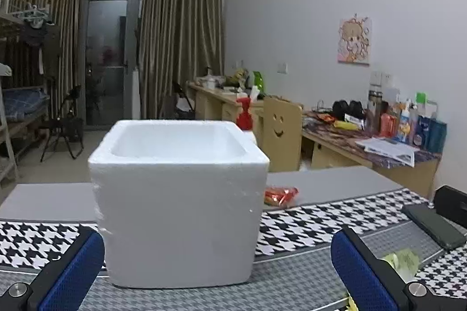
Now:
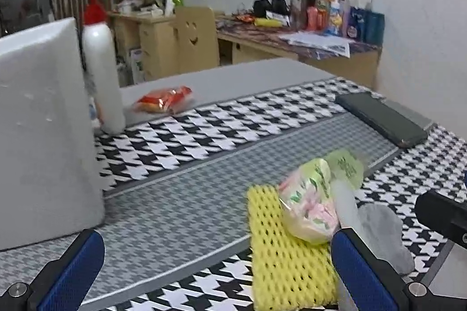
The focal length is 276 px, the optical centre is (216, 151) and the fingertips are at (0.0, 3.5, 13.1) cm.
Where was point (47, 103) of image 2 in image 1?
[253, 200]
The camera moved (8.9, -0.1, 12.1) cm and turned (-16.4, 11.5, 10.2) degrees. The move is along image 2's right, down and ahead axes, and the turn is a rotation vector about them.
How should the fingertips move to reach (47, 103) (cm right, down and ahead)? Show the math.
In image 1: (253, 200)
Lens distortion: too large to triangulate
Depth by eye ≈ 14.5 cm
Right of the camera ≈ -10.4 cm
Down from the camera ≈ -2.9 cm
From the fingertips = (right, down, depth) - fingertips = (-10.4, -2.9, 14.5) - (0.0, 3.5, 13.1) = (-10.4, -6.4, 1.4) cm
Would the fingertips close on that exact spot? no
